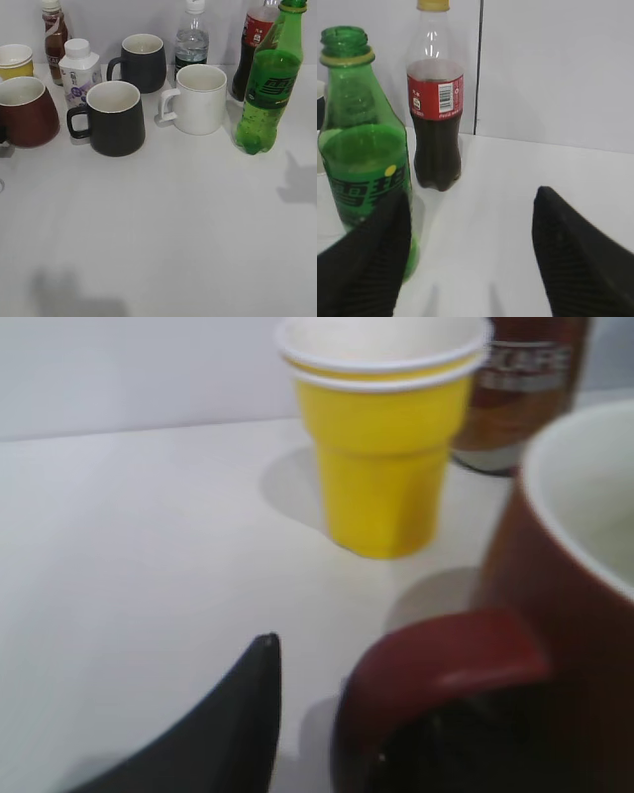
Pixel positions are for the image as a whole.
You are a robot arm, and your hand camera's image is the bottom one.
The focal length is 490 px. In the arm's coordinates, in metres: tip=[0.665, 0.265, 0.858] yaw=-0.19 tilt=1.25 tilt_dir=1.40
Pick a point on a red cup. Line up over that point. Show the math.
Red cup: at (565, 615)
Going straight down, the gripper lands at: (329, 737)
Gap right in the image ≈ 0.039 m
Gap up in the image ≈ -0.019 m, ignoring height (the point only appears above the landing spot because of the viewpoint)
Image right, in the arm's axes = (cos(yaw), sin(yaw)) = (cos(-0.19), sin(-0.19)) = (0.982, -0.189)
Image up, in the arm's axes = (-sin(yaw), cos(yaw)) = (0.189, 0.982)
Move = gap right · image right + gap up · image up = 0.039 · (0.982, -0.189) + (-0.019) · (0.189, 0.982) = (0.035, -0.026) m
Target = tip + move = (0.665, 0.265) + (0.035, -0.026) = (0.700, 0.239) m
Length of the move = √(0.035² + (-0.026)²) = 0.044 m
Already lined up (within 0.02 m)? 0.044 ≥ 0.02, so no
